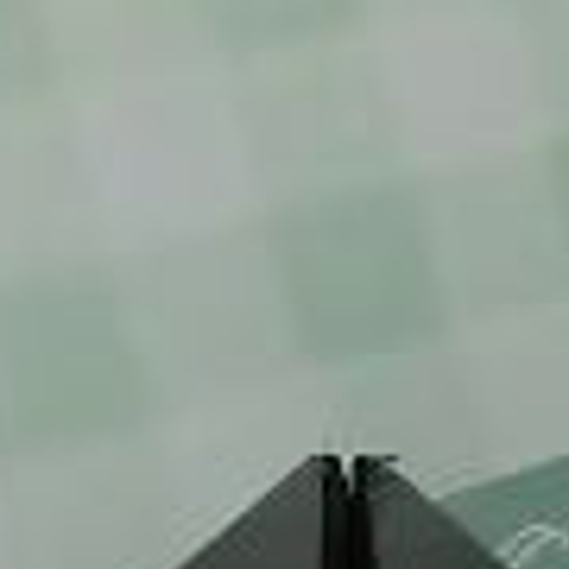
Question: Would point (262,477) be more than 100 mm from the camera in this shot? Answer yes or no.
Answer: Yes

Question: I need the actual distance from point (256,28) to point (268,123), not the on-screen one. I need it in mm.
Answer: 23 mm

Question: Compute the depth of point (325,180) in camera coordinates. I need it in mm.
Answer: 367 mm

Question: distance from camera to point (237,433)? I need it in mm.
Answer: 356 mm

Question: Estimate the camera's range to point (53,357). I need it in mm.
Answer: 342 mm

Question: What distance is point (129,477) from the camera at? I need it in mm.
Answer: 347 mm

